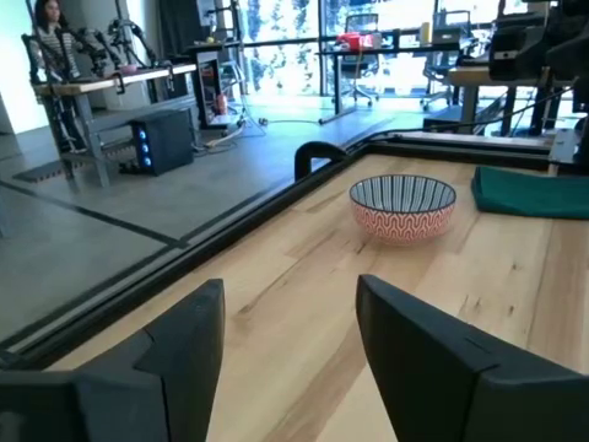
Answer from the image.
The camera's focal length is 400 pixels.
Width-wise, the bowl at (x=401, y=219) comes in at 10.9 centimeters.
